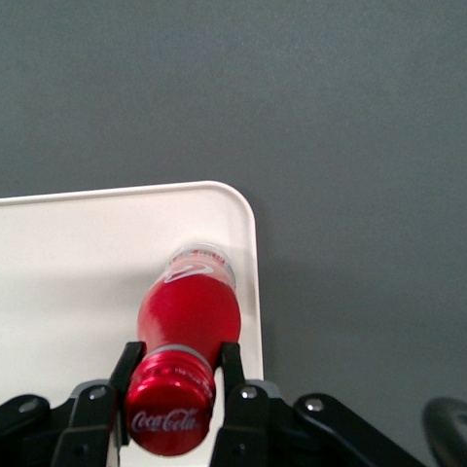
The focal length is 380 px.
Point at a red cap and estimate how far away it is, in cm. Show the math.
Pixel: (169, 399)
Edges: (126, 394), (211, 410)
Size in the image = √((211 - 126)² + (410 - 394)²) = 86 px
True size ≈ 2.6 cm
Distance = focal length · true size / size in the image = 380 · 2.6 / 86 = 11.5 cm
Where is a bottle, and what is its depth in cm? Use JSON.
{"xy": [189, 315], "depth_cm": 15.3}
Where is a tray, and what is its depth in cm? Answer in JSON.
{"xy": [14, 294], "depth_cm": 30.5}
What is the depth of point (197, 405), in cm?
10.9
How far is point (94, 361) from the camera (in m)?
0.314
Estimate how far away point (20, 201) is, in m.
0.288
